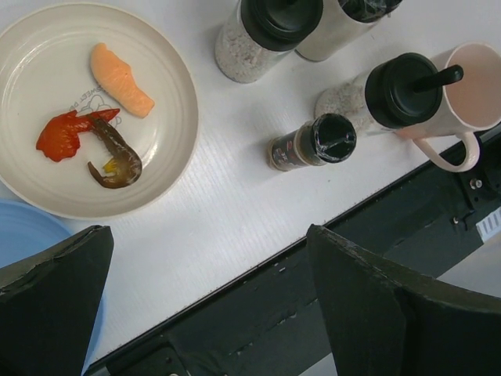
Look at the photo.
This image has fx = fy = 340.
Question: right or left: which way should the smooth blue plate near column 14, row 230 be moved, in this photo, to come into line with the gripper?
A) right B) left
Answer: A) right

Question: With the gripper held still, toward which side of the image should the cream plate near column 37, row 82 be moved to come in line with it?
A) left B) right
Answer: B) right

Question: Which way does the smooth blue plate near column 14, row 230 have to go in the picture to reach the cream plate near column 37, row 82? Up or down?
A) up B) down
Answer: A) up

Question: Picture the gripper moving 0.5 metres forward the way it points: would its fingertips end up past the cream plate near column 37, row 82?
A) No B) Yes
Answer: B) Yes

